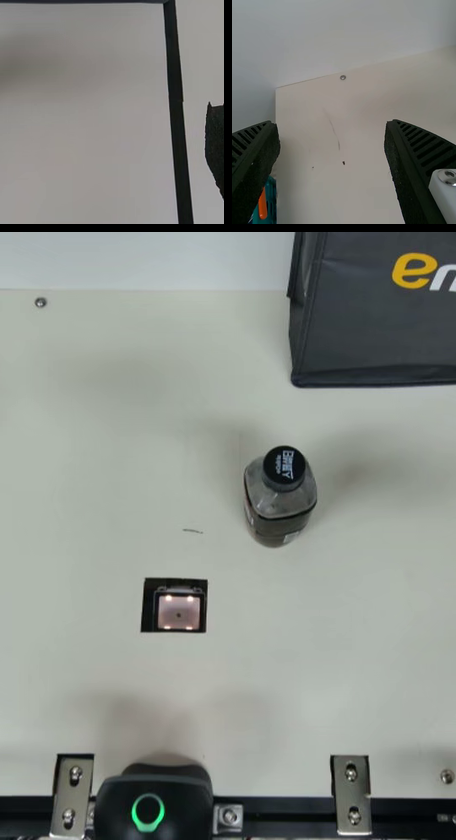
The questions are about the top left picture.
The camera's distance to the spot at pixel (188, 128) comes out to 456 mm.
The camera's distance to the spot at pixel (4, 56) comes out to 483 mm.
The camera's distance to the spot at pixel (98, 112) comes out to 459 mm.
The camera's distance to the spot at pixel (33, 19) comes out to 507 mm.
